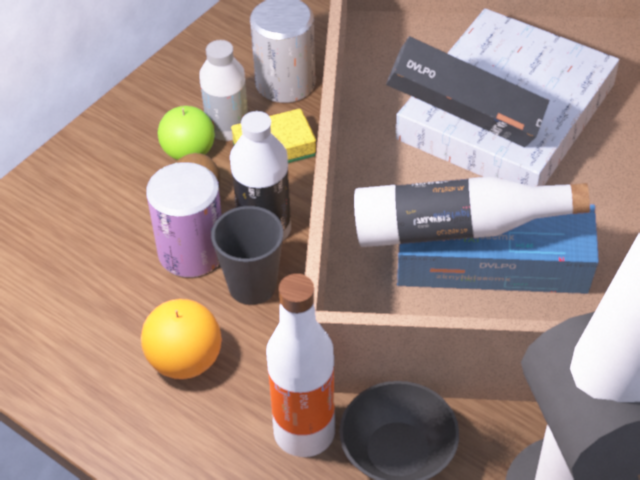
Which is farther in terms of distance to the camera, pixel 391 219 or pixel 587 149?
pixel 587 149

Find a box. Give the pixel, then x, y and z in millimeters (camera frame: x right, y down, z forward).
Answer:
(509, 258), at (194, 19, 1308)

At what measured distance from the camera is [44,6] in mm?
1508

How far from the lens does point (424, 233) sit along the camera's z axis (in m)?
1.279

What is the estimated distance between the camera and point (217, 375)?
1307 millimetres

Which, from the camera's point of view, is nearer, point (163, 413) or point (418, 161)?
point (163, 413)

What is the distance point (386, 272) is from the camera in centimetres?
138.5

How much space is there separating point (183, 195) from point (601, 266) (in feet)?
1.499

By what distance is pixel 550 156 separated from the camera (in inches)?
56.40

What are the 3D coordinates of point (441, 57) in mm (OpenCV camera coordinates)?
(134, -201, 1406)

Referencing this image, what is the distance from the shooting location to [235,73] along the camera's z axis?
1.457 metres

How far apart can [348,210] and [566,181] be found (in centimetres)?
25.4

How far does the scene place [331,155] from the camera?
139.7cm

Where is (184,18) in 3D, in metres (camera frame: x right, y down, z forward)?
(-0.186, -0.304, 1.754)

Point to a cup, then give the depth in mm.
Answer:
[249,242], 1366 mm

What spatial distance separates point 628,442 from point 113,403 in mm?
532

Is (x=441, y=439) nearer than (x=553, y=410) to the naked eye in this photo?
No

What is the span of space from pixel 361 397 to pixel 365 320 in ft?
0.297

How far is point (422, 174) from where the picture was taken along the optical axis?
147.6 centimetres
